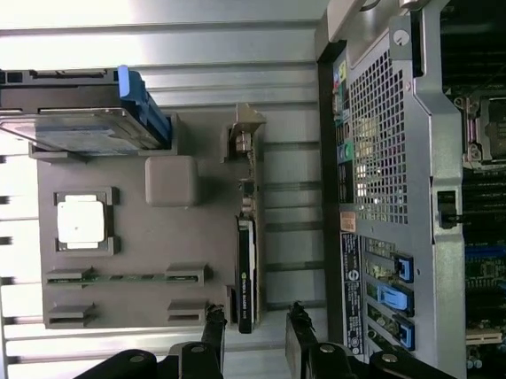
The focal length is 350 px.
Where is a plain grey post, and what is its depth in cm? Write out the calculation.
Pixel: (171, 180)
Opposite edges: (146, 181), (199, 180)
Apparent span = √((199 - 146)² + (181 - 180)²) = 53 px
True span ≈ 3.0 cm
Depth = focal length × true span / apparent span = 350 × 3.0 / 53 = 19.8 cm
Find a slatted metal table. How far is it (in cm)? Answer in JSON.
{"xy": [135, 53], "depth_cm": 33.9}
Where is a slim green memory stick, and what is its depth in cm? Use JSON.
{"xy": [127, 278], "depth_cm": 32.4}
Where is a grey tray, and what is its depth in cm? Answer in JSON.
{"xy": [135, 249], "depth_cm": 33.9}
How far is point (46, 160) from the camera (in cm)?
32.3
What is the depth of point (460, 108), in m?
0.33
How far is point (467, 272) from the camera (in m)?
0.34
